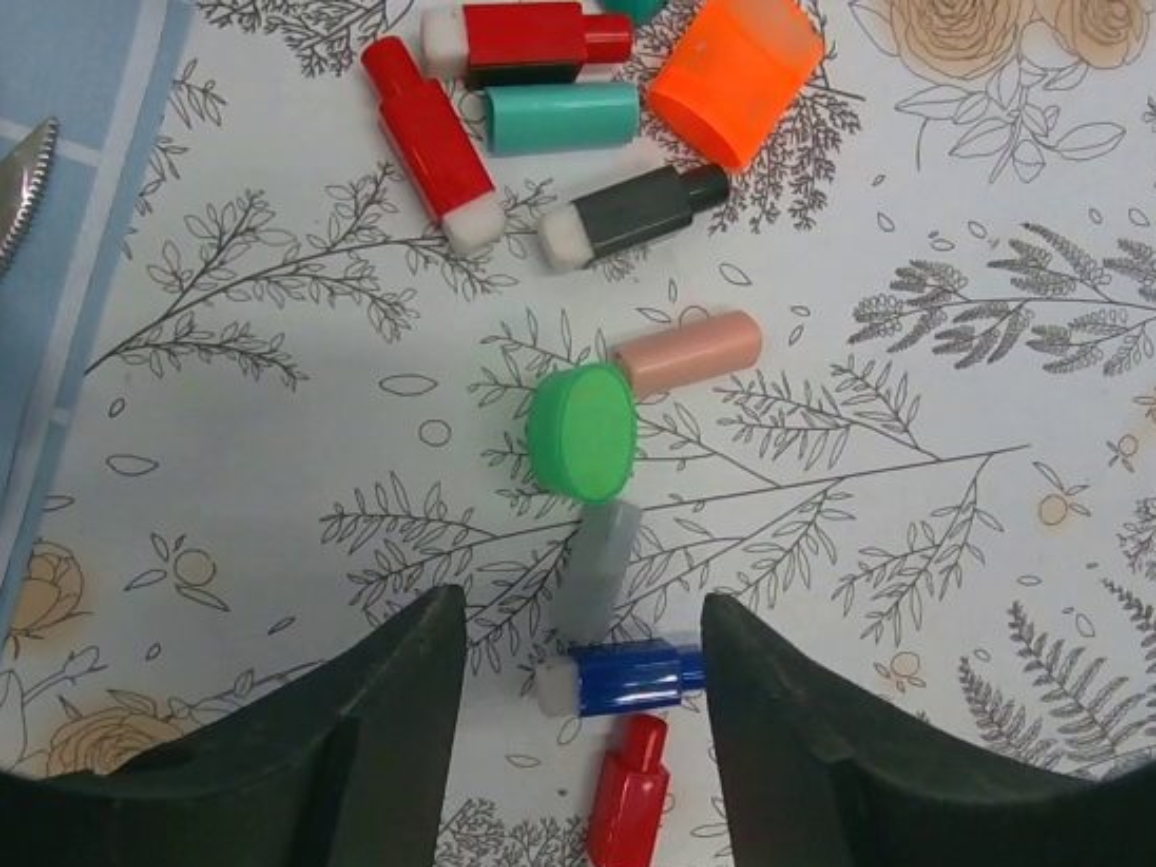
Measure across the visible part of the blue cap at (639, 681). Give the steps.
Real size ≈ 1.4 cm
Endpoints: (635, 642), (642, 709)
Apparent size = √((642 − 635)² + (709 − 642)²) = 67 px
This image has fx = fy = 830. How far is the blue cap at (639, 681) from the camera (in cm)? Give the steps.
Depth = focal length × real size / apparent size = 830 × 1.4 / 67 = 17.3 cm
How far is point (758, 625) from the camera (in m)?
0.123
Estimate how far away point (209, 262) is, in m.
0.161
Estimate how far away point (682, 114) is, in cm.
16.8
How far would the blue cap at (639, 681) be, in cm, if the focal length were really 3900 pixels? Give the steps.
Depth = focal length × real size / apparent size = 3900 × 1.4 / 67 = 81.5 cm
